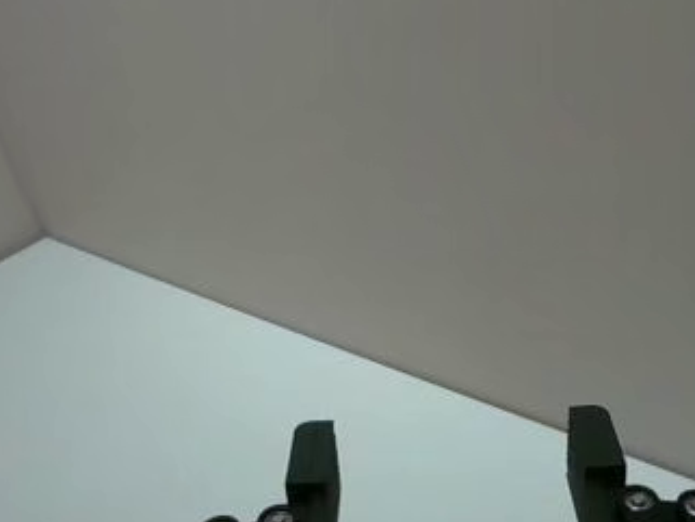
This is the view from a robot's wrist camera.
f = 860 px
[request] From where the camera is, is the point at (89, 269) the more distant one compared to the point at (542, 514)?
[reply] yes
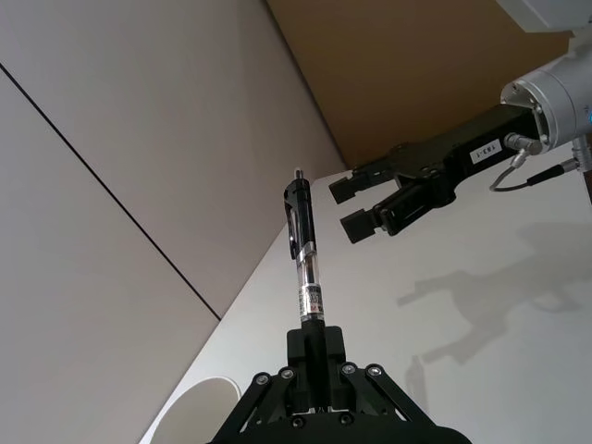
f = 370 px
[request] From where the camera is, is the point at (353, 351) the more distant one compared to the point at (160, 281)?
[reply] no
